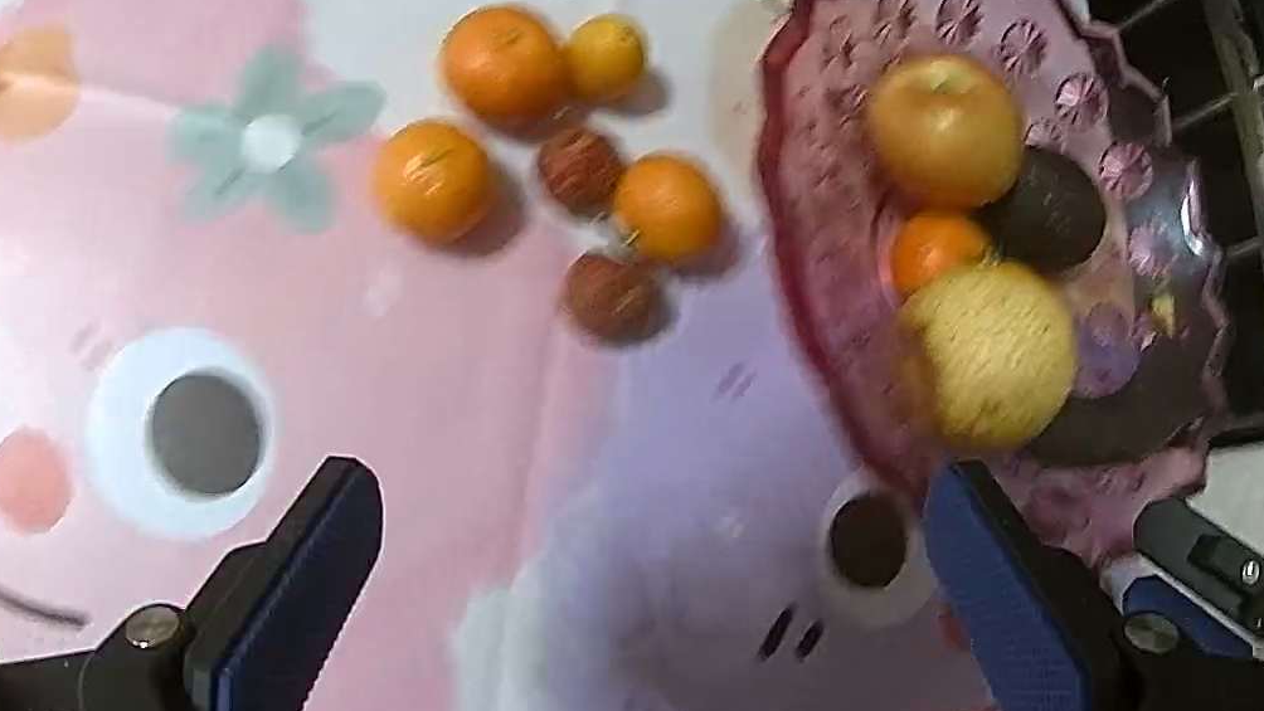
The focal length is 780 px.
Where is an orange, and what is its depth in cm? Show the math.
Location: (497, 59)
Edges: (467, 106), (547, 25)
Size in pixels = √((547 − 467)² + (106 − 25)²) = 114 px
Actual size ≈ 4.0 cm
Depth = focal length × actual size / size in pixels = 780 × 4.0 / 114 = 27.4 cm
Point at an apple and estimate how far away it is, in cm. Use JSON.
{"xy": [946, 128], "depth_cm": 26.9}
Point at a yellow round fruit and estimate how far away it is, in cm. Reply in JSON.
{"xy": [995, 332], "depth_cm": 22.9}
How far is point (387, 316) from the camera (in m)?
0.25
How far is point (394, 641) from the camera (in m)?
0.22
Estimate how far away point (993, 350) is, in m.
0.23
